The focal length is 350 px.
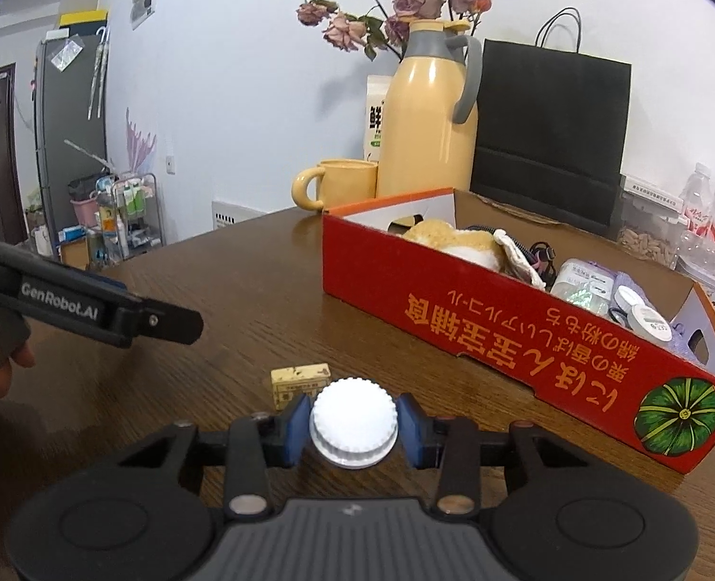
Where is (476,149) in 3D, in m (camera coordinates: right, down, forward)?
(0.199, -0.238, 0.536)

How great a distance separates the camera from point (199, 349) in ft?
0.74

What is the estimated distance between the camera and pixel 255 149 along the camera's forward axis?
1020 millimetres

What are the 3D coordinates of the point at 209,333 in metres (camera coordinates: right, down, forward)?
(-0.109, 0.031, 0.243)

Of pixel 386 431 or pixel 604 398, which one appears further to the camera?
pixel 604 398

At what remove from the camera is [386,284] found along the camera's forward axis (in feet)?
0.83

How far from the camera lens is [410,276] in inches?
9.28

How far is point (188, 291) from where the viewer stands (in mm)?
297

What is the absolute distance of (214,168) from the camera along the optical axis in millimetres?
1190

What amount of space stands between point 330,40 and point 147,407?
58.2cm

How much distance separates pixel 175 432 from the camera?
3.04 inches

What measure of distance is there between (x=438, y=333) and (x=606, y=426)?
0.431ft

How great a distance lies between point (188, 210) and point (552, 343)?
154.7cm

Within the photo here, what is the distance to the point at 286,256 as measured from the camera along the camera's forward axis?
0.38 metres

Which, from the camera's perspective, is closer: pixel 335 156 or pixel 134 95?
pixel 335 156

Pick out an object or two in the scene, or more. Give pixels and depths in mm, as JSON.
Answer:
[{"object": "white cap", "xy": [353, 418], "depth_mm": 129}, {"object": "box", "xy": [519, 335], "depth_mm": 194}]

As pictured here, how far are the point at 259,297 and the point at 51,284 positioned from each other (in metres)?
0.21

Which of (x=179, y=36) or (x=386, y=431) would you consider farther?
(x=179, y=36)
